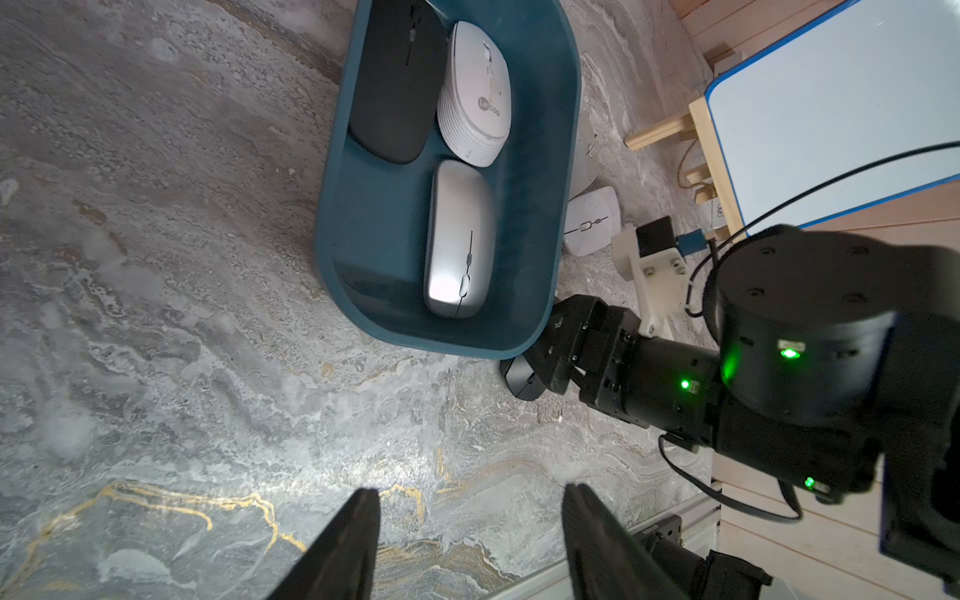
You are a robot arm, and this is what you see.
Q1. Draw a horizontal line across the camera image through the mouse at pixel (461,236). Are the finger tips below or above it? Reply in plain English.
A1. In the camera image, the finger tips are below the mouse at pixel (461,236).

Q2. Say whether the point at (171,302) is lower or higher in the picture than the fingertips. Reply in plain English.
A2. The point at (171,302) is higher in the picture.

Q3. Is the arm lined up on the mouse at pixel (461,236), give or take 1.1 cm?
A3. No

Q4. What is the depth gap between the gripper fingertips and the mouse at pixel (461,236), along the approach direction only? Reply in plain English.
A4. In the gripper's forward direction, the gap from the tips to the mouse at pixel (461,236) measures 17.1 cm.

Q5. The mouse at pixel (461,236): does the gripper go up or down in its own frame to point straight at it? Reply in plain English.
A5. In the end effector's frame, the vertical direction toward the mouse at pixel (461,236) is up.

